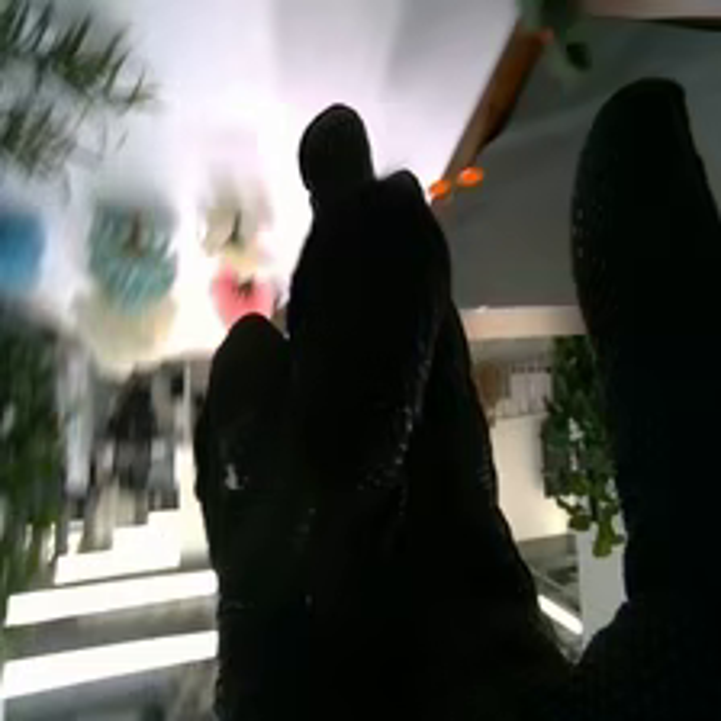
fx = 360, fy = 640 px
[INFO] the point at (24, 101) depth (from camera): 13.3 centimetres
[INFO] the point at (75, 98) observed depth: 13.6 centimetres
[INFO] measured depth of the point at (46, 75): 12.8 centimetres
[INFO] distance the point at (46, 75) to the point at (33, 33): 0.9 centimetres
